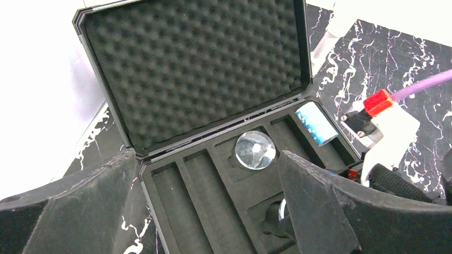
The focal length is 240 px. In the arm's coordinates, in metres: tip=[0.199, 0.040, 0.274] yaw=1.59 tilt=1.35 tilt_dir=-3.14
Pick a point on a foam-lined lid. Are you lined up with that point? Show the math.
Foam-lined lid: at (198, 51)
Going straight down, the gripper lands at: (196, 207)
Error right in the image ≈ -0.004 m
Error up in the image ≈ 0.213 m
Image right, in the arm's axes = (cos(yaw), sin(yaw)) = (cos(1.59), sin(1.59)) = (-0.019, 1.000)
Image up, in the arm's axes = (-sin(yaw), cos(yaw)) = (-1.000, -0.019)
Move = error right × image right + error up × image up = -0.004 × (-0.019, 1.000) + 0.213 × (-1.000, -0.019) = (-0.213, -0.008) m
Target = tip + move = (0.199, 0.040) + (-0.213, -0.008) = (-0.014, 0.032) m
Length of the move = √((-0.213)² + (-0.008)²) = 0.213 m
Lined up (within 0.02 m)? 0.213 ≥ 0.02, so no
